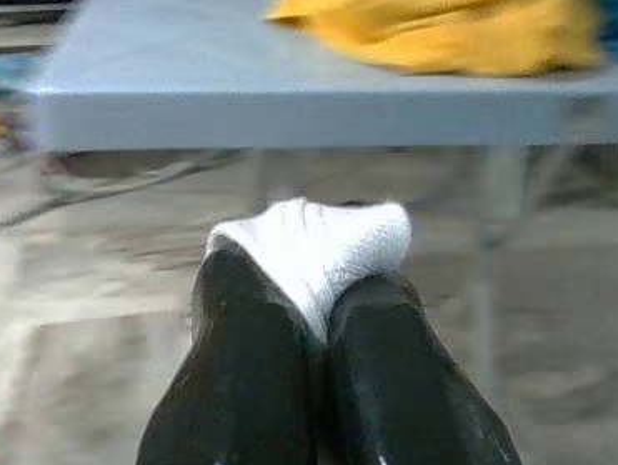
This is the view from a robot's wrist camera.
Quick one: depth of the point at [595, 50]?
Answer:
roughly 0.518 meters
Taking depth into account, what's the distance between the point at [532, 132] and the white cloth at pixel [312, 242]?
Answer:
roughly 0.432 meters
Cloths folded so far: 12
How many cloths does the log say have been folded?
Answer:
12 cloths
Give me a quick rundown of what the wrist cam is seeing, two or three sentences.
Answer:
Two dark gripper fingers reach up from the bottom of the frame with a bunched white cloth at their tips. Beyond them is a light grey-blue tabletop with a yellow cloth lying on it. The floor below the table is greyish, and a cable-like line runs across at the left.
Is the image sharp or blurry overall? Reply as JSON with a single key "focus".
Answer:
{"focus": "blurry"}
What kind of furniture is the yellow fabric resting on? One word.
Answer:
Table
